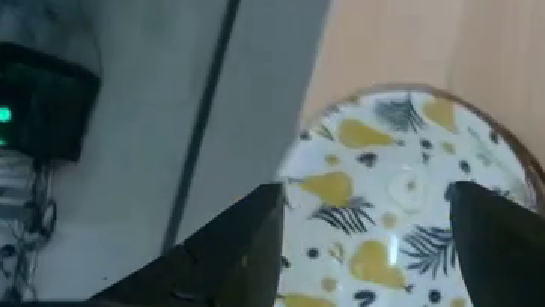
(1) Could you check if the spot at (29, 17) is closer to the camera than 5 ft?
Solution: Nope.
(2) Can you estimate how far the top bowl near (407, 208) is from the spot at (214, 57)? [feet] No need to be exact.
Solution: 6 ft.
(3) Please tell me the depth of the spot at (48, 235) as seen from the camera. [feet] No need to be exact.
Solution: 8 ft.
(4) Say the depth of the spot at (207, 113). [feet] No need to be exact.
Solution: 6 ft.
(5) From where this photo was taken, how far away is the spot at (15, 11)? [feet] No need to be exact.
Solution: 9 ft.
